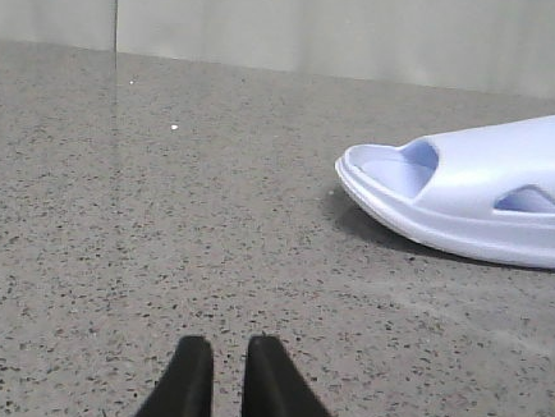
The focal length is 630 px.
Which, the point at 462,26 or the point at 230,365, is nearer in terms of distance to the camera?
the point at 230,365

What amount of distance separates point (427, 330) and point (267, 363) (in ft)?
0.585

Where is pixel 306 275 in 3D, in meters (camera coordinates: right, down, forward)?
(0.013, 0.031, 0.291)

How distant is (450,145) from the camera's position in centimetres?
34.0

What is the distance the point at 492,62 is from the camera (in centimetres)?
62.5

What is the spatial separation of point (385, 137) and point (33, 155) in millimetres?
251

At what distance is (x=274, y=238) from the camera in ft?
1.048

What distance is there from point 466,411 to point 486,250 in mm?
109

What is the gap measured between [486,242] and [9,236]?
0.228m

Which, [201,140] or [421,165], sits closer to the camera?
[421,165]

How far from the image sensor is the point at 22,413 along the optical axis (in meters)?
0.197

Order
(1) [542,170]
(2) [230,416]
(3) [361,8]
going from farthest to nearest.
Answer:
1. (3) [361,8]
2. (1) [542,170]
3. (2) [230,416]

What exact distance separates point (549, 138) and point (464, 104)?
0.857 feet

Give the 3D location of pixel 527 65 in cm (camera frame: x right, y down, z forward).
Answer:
(23.8, -13.6, 62.5)

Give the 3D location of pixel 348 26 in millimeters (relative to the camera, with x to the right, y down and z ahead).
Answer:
(68, -176, 616)

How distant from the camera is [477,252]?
31.6 centimetres

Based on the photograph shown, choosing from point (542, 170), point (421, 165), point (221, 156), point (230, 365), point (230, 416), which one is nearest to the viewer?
point (230, 416)

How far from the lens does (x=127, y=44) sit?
615 millimetres

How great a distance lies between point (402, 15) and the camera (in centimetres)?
61.0

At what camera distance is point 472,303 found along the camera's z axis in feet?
0.946

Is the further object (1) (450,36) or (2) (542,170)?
(1) (450,36)

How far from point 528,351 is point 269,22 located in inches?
17.04

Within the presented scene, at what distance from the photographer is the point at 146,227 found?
31.2cm
